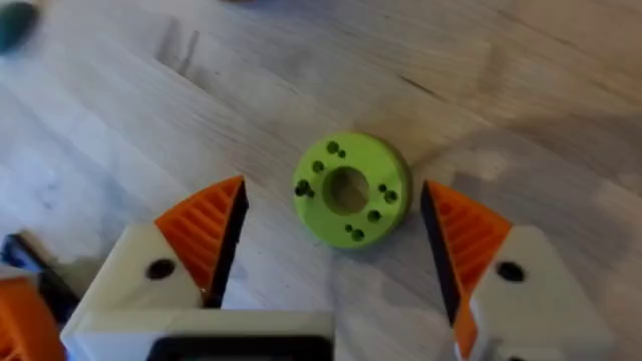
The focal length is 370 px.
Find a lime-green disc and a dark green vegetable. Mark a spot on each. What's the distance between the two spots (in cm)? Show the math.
Lime-green disc: pixel (351, 156), depth ~ 27.1 cm
Dark green vegetable: pixel (18, 25), depth ~ 44.5 cm
Difference across the image ~ 42.6 cm
Depth difference = 44.5 - 27.1 = 17.4 cm
Straight-line distance = sqrt(difference across the image**2 + depth difference**2) = sqrt(42.6**2 + 17.4**2) = 46.0 cm
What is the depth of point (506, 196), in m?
0.25
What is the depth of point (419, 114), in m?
0.27
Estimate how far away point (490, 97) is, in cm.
25.1
